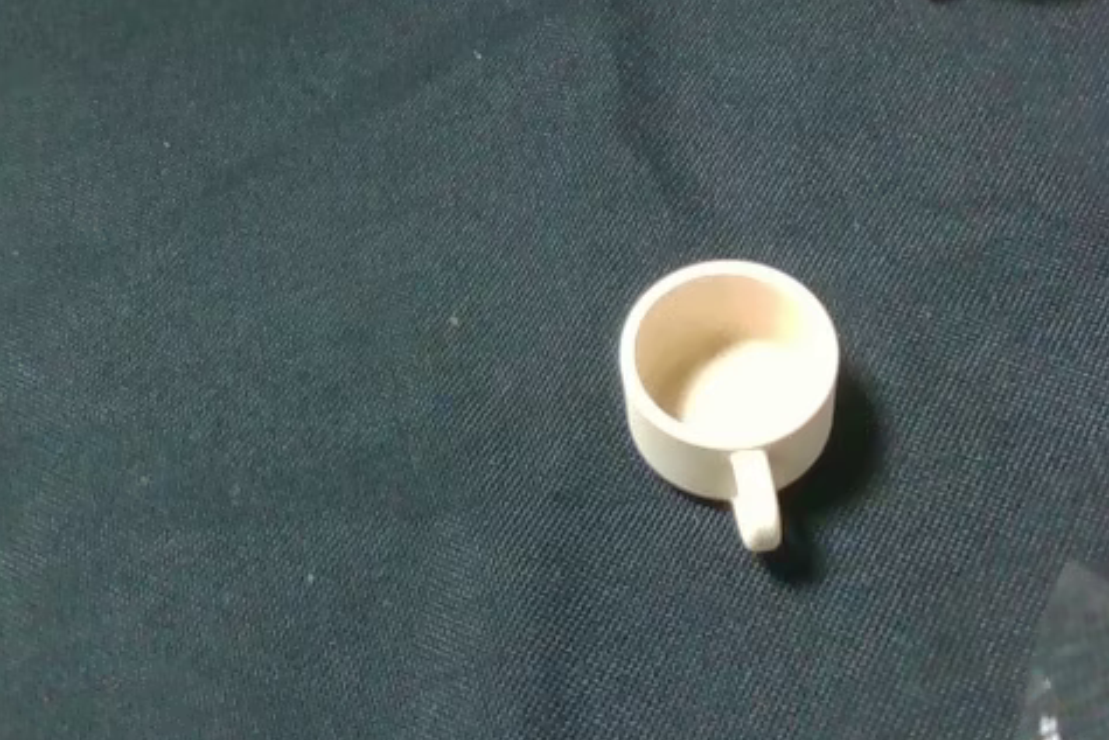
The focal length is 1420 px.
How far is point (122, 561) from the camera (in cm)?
40.4
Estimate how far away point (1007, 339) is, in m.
0.39
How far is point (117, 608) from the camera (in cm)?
39.6
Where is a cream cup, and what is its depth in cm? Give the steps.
Location: (729, 353)
Edge pixels: (677, 487), (777, 271)
Span in the image = √((777 − 677)² + (487 − 271)²) = 238 px
Real span ≈ 6.3 cm
Depth = focal length × real span / span in the image = 1420 × 6.3 / 238 = 37.6 cm
